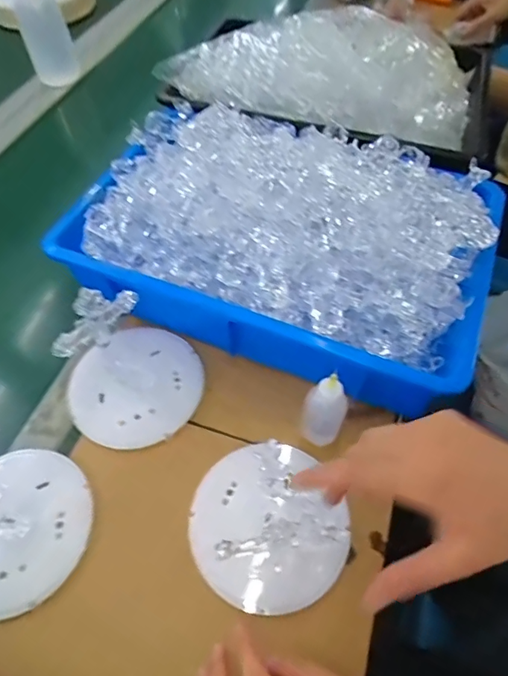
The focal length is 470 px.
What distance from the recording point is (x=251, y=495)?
411 millimetres

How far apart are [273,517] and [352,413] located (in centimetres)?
12.5

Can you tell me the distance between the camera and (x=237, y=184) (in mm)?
447

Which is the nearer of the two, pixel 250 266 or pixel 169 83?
pixel 250 266

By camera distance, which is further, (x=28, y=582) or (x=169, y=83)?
(x=169, y=83)

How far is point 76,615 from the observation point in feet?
1.194

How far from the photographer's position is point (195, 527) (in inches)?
15.89

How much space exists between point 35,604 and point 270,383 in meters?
0.269

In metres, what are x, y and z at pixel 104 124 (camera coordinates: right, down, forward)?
(-0.295, -0.421, 0.920)

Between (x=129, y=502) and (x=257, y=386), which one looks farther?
(x=257, y=386)

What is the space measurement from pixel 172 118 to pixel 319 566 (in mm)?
511

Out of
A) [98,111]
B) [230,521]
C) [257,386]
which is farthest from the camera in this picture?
[98,111]

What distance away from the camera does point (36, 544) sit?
0.394 m

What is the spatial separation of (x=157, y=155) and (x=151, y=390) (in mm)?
249

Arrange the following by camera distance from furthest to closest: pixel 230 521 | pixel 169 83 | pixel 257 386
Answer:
pixel 169 83 > pixel 257 386 > pixel 230 521

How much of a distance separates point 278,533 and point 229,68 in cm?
53.1

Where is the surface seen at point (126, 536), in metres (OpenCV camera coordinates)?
(-0.107, 0.165, 0.401)

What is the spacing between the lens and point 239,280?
17.69 inches

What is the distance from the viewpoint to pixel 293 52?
0.534m

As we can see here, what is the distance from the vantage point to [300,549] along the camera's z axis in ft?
1.287

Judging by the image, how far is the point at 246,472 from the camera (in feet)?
1.375

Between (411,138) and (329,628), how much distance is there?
50.2cm

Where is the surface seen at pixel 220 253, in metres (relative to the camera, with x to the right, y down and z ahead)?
(-0.032, -0.082, 0.455)
